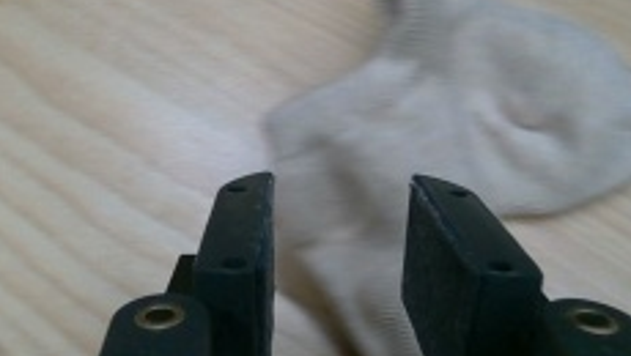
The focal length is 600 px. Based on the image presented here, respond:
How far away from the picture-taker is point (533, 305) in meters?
0.073

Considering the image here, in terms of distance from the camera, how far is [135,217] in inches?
5.70

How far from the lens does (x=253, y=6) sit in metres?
0.182

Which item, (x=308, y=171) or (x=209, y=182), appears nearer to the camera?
(x=308, y=171)

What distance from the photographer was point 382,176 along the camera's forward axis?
13.2 cm

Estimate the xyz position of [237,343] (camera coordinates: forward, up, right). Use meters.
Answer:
(0.074, -0.021, -0.010)

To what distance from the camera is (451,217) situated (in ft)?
0.287

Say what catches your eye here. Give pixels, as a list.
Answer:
- crumpled sock (478, 138)

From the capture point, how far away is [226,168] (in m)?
0.154

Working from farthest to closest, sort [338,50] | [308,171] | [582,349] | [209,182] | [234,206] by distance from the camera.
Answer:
[338,50] > [209,182] > [308,171] > [234,206] > [582,349]

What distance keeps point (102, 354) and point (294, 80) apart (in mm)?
118

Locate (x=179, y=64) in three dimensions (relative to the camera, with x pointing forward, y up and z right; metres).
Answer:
(0.169, 0.032, -0.039)

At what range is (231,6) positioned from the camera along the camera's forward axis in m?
0.181

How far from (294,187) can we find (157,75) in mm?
62

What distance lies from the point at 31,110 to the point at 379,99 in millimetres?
93

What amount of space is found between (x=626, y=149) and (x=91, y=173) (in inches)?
5.41

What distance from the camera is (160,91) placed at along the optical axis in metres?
0.164

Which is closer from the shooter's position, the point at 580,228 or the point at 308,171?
the point at 308,171
